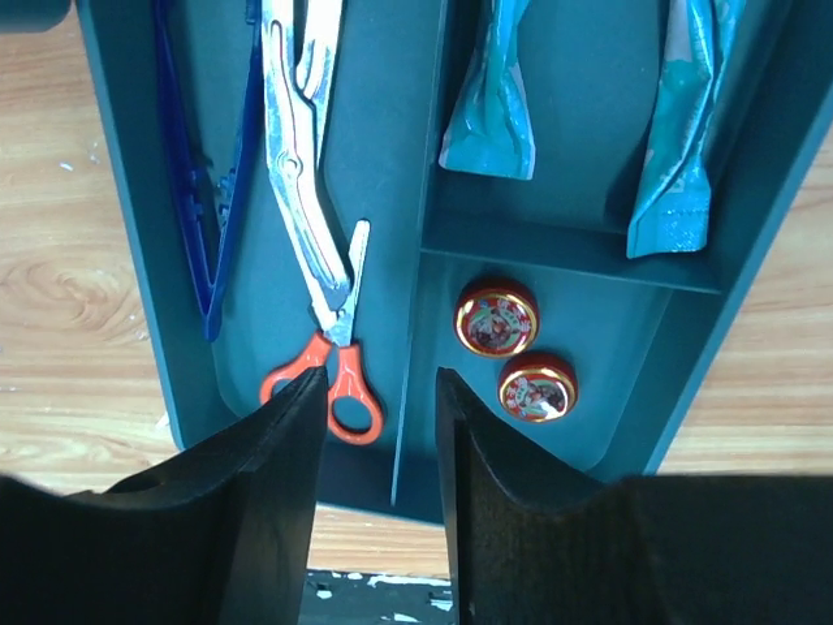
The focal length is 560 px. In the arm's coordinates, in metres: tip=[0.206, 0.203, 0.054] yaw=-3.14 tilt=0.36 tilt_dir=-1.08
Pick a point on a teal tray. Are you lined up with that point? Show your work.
Teal tray: at (622, 327)
Spot straight below the gripper: (405, 309)
Gap right in the picture ≈ 0.067 m
Gap up in the picture ≈ 0.000 m
Picture right, in the arm's axes = (cos(yaw), sin(yaw)) = (cos(-3.14), sin(-3.14)) = (-1.000, -0.002)
Picture up, in the arm's axes = (-sin(yaw), cos(yaw)) = (0.002, -1.000)
Move = gap right * picture right + gap up * picture up = 0.067 * (-1.000, -0.002) + 0.000 * (0.002, -1.000) = (-0.067, 0.000) m
Target = tip + move = (0.206, 0.203) + (-0.067, 0.000) = (0.139, 0.203) m
Distance to move = sqrt((-0.067)^2 + 0.000^2) = 0.067 m
Lined up (within 0.02 m)? 0.067 >= 0.02, so no
